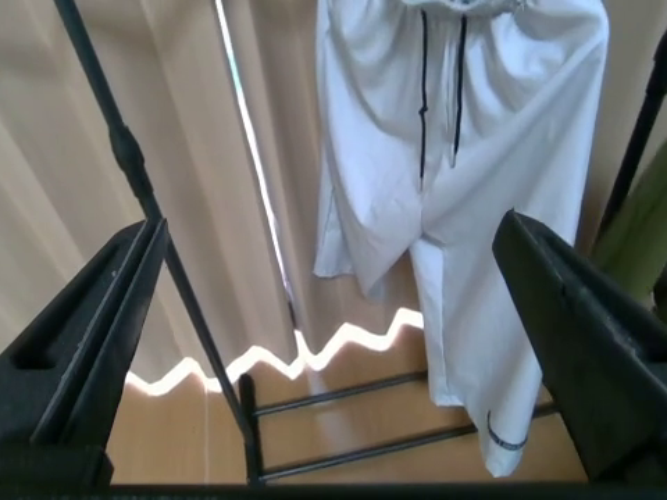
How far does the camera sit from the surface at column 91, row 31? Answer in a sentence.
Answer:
The estimated depth of the surface at column 91, row 31 from the camera is 64.7cm.
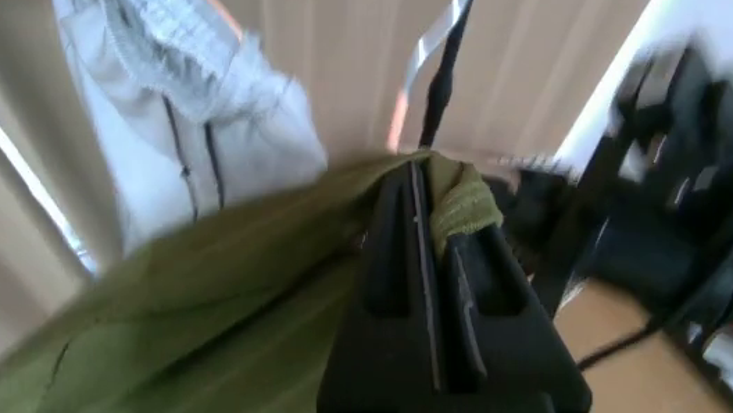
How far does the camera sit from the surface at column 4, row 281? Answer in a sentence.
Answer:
The estimated depth of the surface at column 4, row 281 from the camera is 91.4cm.
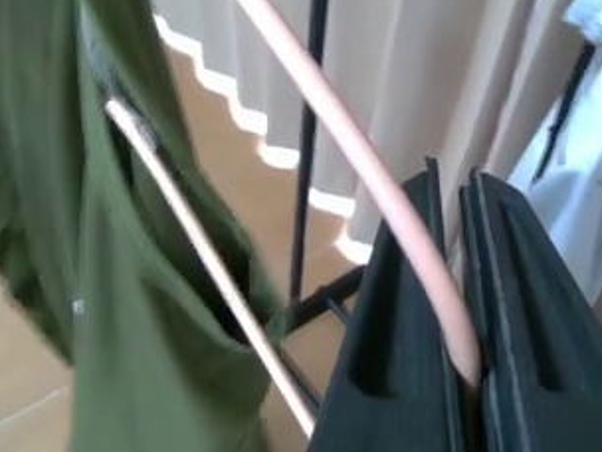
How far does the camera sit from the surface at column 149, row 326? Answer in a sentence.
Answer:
The estimated depth of the surface at column 149, row 326 from the camera is 31.9cm.
